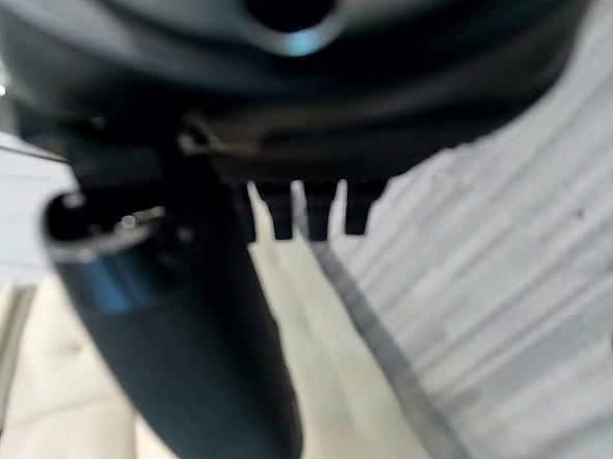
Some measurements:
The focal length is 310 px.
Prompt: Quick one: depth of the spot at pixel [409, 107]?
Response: 6.2 cm

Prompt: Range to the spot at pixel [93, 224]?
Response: 6.5 cm

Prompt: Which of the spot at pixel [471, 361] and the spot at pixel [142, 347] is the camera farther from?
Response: the spot at pixel [471, 361]

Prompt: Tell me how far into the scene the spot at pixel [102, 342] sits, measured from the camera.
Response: 6.1 cm

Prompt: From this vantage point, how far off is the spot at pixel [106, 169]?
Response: 6.3 cm

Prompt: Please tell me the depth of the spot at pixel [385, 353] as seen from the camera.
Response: 91.9 cm

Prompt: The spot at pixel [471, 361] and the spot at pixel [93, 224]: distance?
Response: 87.9 cm

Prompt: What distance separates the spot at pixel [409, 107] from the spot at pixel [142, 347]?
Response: 7.0 cm

